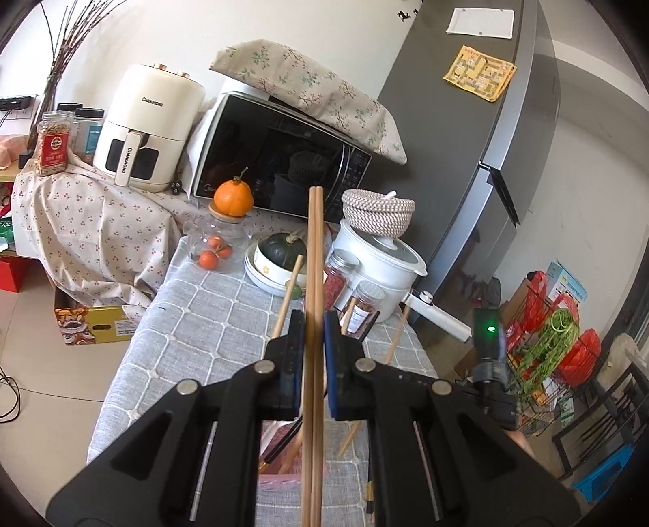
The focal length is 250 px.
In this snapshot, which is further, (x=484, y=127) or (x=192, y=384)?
(x=484, y=127)

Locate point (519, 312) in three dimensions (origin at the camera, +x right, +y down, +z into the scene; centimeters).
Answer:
(60.1, 16.7, 52.7)

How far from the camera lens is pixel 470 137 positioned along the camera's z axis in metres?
0.596

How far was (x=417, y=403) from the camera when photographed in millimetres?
61

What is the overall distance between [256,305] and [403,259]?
1.088 feet

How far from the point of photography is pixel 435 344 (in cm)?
120.2

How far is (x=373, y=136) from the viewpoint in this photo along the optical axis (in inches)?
24.21

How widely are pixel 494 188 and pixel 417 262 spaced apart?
340mm

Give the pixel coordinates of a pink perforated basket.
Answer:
[280,436]

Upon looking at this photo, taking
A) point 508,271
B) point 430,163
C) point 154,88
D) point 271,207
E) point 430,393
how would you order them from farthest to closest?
point 508,271
point 430,163
point 271,207
point 154,88
point 430,393

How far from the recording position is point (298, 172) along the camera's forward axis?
0.613 meters

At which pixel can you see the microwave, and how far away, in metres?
(280, 158), 0.564 metres

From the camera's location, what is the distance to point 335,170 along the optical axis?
0.657m

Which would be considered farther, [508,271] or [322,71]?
[508,271]

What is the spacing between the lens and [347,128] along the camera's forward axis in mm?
571

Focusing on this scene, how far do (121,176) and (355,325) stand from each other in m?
0.571

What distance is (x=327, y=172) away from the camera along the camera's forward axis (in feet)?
2.132

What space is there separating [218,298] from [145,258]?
9.92 inches

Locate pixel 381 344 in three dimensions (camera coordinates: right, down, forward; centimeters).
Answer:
(15.3, 20.1, 52.0)
